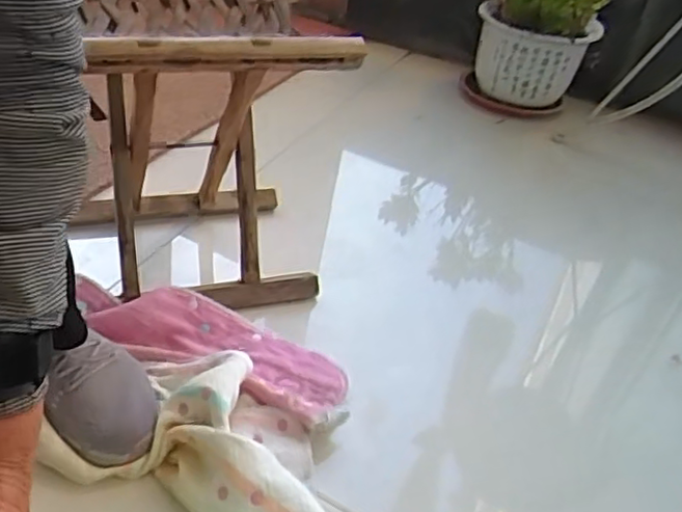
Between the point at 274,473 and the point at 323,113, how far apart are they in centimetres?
86.3

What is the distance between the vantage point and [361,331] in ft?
6.135

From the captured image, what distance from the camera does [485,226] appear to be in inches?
59.29

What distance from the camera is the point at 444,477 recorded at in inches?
87.08

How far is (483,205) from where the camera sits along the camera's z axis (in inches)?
58.77

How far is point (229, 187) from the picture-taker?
94.8 centimetres

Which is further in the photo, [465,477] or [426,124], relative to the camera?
[465,477]

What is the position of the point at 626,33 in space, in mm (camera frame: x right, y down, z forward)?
(520, -411, 1322)

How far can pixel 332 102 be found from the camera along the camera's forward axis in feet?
4.372

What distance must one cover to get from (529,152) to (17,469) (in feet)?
3.870

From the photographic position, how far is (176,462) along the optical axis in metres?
0.626

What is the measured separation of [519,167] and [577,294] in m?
0.457

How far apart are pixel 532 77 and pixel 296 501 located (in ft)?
3.169

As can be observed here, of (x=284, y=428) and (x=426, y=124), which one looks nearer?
(x=284, y=428)

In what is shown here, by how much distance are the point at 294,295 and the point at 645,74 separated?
78.1cm

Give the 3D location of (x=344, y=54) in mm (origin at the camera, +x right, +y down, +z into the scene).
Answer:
(2, -197, 669)

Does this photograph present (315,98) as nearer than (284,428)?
No

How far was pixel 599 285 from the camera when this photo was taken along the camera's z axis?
1.657 meters

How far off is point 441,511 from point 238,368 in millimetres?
1692

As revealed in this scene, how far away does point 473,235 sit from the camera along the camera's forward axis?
151.9 cm

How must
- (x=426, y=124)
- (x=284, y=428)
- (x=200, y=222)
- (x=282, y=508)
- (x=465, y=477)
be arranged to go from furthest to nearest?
(x=465, y=477), (x=426, y=124), (x=200, y=222), (x=284, y=428), (x=282, y=508)

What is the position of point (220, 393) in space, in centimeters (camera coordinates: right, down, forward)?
(-11.2, 12.7, 63.0)

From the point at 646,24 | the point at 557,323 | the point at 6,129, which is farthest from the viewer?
the point at 557,323
